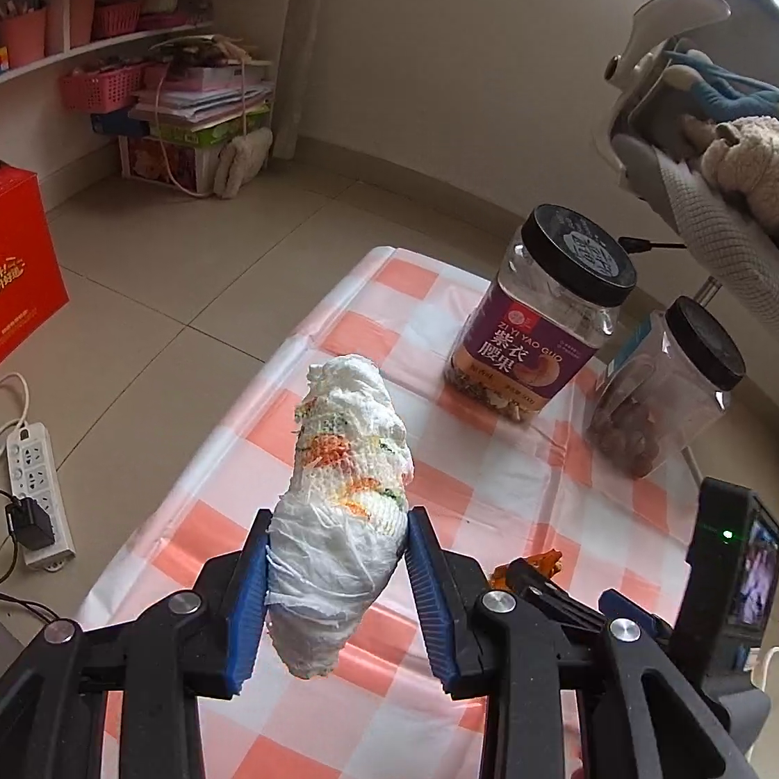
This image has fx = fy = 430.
Could you tell me the width of the crumpled white tissue wad located at (351, 444)? Roughly is fine.
=> The crumpled white tissue wad located at (351, 444): about 3 centimeters.
Is the checked tablecloth located at (281, 764) or is the crumpled white tissue wad located at (351, 444) the farther one from the camera?
=> The checked tablecloth is farther.
If you stretched a string from the checked tablecloth located at (281, 764) straight to the power strip located at (35, 486), how long would it be? Roughly is fine.
=> About 48 centimeters.
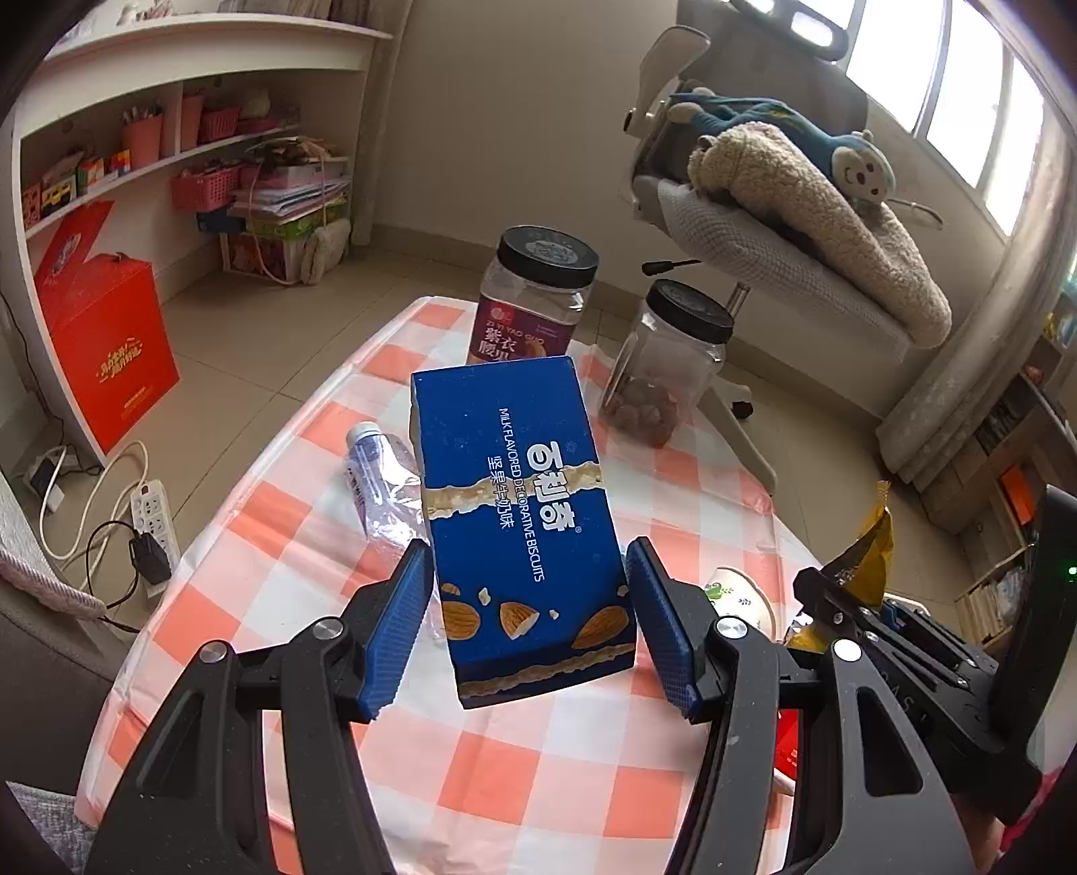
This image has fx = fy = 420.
Could you tell me the width of the blue biscuit box located at (518, 511)? Roughly is fine.
=> The blue biscuit box located at (518, 511): about 5 centimeters.
Is the blue biscuit box located at (518, 511) or is the checked table located at (538, 794) the farther one from the camera?
=> The checked table is farther.
If you stretched a string from the checked table located at (538, 794) straight to the blue biscuit box located at (518, 511), how long would it be? Roughly is fine.
=> About 22 centimeters.
